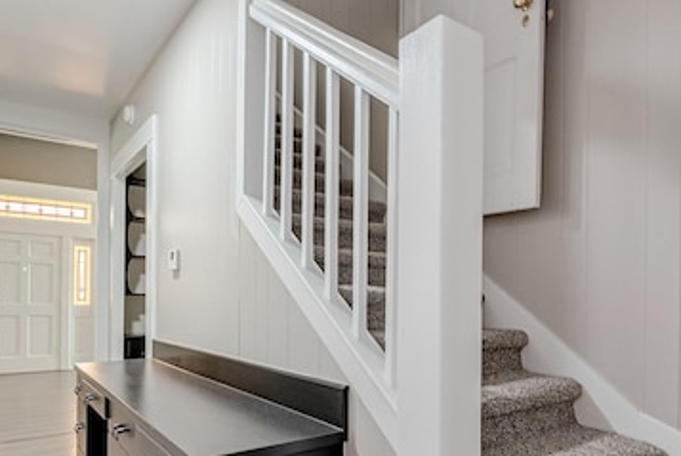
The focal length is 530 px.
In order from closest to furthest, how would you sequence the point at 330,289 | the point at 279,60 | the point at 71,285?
the point at 330,289
the point at 279,60
the point at 71,285

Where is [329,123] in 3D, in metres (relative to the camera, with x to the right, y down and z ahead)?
(-0.03, -0.28, 1.50)

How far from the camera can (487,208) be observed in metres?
2.14

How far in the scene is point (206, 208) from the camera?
2.54 m

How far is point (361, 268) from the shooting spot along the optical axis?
1377mm

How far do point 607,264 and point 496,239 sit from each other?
1.57 feet

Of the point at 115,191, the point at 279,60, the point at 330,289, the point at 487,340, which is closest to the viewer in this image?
the point at 330,289

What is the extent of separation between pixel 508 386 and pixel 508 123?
99 centimetres

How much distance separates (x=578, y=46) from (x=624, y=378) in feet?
3.98

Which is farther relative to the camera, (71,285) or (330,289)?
(71,285)

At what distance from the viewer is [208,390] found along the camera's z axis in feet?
6.79

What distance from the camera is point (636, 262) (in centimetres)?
176

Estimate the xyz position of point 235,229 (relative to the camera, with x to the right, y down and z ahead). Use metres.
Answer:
(-0.42, 0.02, 2.20)

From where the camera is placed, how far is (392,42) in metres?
2.94

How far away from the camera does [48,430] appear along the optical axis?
3985 millimetres

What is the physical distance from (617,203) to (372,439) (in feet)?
3.96

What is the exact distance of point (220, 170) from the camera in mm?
2420

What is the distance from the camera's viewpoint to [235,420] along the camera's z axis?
1.53 meters

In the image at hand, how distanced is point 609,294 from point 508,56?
97 centimetres

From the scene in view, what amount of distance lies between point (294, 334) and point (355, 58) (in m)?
0.84

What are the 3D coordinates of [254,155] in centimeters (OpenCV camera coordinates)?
(-33, -27, 211)

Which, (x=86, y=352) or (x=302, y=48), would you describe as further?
(x=86, y=352)
